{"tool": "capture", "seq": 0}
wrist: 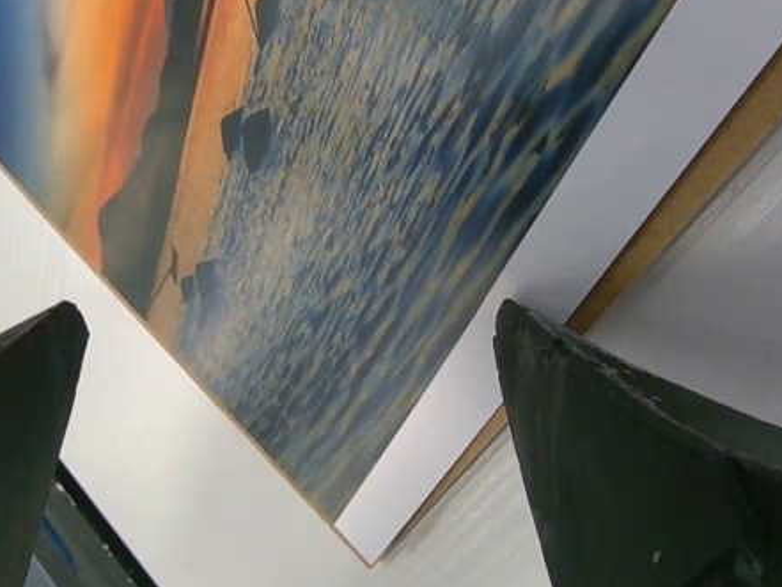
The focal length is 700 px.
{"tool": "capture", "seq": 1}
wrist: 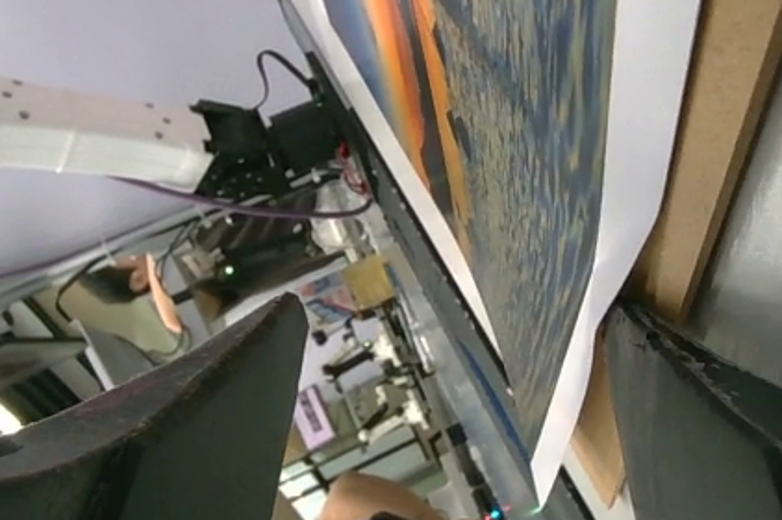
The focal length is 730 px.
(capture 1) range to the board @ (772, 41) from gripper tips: 9 cm.
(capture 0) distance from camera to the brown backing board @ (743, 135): 12 cm.
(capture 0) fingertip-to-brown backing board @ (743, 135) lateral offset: Right: 8 cm.
